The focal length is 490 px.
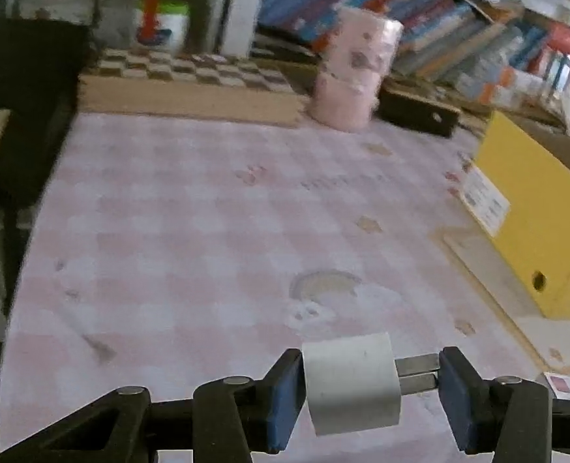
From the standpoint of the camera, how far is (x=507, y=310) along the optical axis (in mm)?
386

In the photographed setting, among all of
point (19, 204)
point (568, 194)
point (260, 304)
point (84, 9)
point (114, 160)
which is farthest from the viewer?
point (84, 9)

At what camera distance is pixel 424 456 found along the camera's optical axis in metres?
0.26

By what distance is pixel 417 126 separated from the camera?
73.1 centimetres

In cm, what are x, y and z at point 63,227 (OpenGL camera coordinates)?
(-17.9, 0.3, -36.3)

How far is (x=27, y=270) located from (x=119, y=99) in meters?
0.30

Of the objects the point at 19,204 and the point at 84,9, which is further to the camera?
the point at 84,9

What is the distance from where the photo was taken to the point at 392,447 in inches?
10.18

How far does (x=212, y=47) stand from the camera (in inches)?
28.90

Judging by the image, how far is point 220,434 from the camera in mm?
80

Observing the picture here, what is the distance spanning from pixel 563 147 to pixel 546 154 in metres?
0.16

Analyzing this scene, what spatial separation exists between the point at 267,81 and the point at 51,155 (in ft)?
0.97

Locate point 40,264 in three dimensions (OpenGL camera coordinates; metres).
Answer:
(-0.180, -0.022, -0.323)

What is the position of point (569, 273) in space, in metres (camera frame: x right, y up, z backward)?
(0.239, -0.036, -0.362)

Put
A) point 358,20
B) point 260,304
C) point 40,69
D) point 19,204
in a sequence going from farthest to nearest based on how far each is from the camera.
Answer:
point 358,20 > point 40,69 > point 19,204 > point 260,304

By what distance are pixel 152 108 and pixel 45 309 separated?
13.25 inches

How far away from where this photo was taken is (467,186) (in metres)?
0.54

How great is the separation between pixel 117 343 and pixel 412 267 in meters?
0.26

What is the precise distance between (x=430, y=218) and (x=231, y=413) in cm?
44.2

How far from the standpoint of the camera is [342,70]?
2.040 feet

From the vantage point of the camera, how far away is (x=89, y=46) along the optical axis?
606 millimetres

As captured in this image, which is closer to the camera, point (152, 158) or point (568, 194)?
point (568, 194)

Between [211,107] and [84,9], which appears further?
[84,9]
